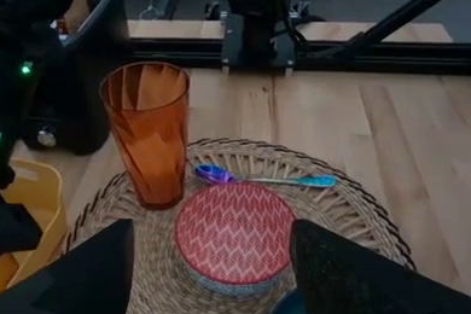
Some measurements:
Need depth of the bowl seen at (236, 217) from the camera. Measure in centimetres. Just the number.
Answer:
39.5
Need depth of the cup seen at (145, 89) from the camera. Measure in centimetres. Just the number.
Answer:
43.4
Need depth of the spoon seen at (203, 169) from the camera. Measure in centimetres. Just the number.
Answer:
49.9
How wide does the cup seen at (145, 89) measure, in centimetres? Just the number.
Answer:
7.5
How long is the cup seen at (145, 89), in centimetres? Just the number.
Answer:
16.8
